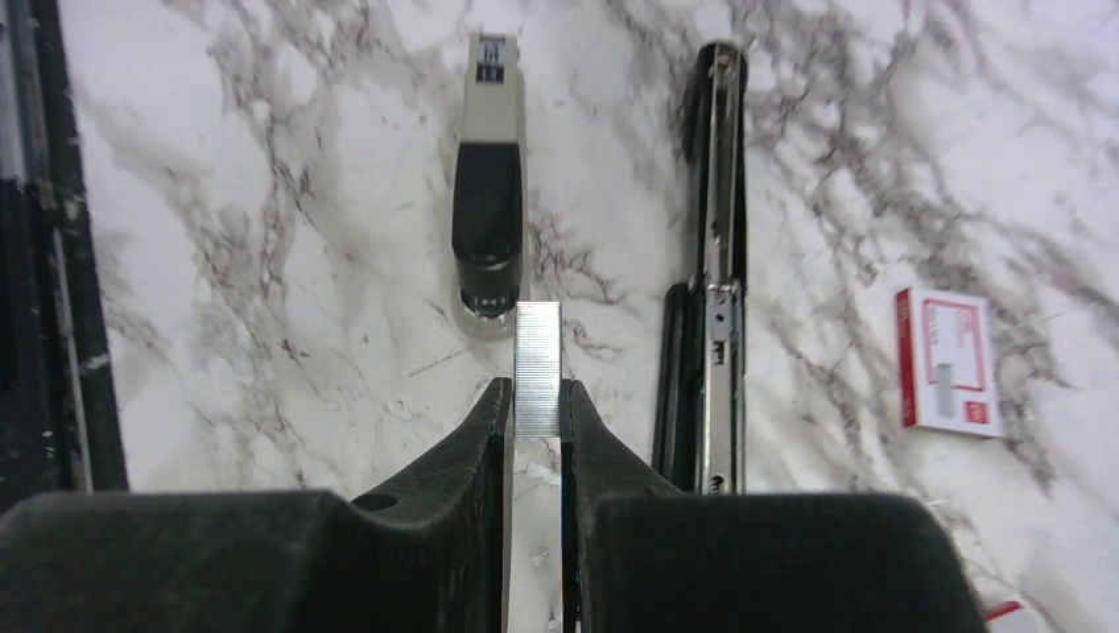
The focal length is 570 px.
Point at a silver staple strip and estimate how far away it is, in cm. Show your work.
Pixel: (537, 368)
Edges: (537, 302), (537, 437)
Span in the image = 437 - 302 = 135 px
Physical span ≈ 3.6 cm
Distance = focal length × physical span / span in the image = 570 × 3.6 / 135 = 15.2 cm
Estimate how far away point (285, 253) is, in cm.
27.5
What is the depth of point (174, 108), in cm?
29.8
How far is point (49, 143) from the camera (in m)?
0.287
